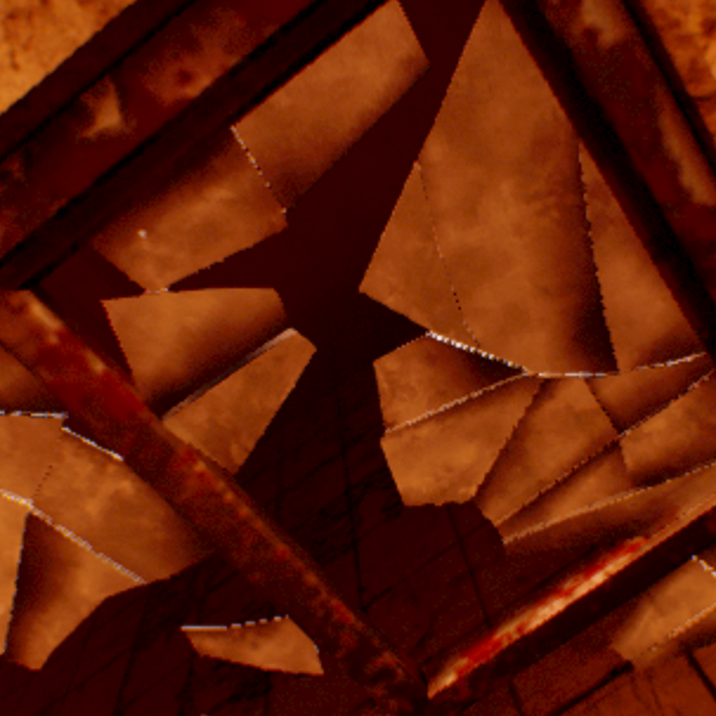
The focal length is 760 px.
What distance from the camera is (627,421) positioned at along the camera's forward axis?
127 inches

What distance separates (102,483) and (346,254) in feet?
12.2

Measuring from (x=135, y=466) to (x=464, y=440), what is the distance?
3.36 m

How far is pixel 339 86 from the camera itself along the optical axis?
25.4ft

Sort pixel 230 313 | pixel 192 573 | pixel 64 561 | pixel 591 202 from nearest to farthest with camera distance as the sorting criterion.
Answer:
pixel 192 573, pixel 591 202, pixel 64 561, pixel 230 313

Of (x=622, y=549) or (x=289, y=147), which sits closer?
(x=622, y=549)

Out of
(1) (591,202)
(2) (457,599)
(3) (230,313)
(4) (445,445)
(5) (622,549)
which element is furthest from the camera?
(3) (230,313)

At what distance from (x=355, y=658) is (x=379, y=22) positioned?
7.61m

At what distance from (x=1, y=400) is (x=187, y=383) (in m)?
2.16

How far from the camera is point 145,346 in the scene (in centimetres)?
798

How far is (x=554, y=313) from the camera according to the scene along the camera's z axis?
15.0 ft

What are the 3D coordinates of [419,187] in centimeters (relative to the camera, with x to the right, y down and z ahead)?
(69, -179, 812)

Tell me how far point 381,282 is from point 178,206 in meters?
2.25

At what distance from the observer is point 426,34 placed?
7641 mm

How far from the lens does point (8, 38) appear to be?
595 millimetres

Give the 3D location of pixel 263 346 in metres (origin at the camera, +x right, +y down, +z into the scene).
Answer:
(-1.02, -0.11, 8.55)

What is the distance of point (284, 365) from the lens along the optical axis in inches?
300

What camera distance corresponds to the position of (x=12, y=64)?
0.60 m

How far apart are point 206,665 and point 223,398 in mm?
4389

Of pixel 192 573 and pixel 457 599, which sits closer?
pixel 457 599

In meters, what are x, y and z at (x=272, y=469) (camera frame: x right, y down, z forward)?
(-0.60, 0.83, 5.57)

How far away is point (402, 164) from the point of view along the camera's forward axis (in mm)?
8036

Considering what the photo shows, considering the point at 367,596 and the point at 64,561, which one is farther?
the point at 64,561
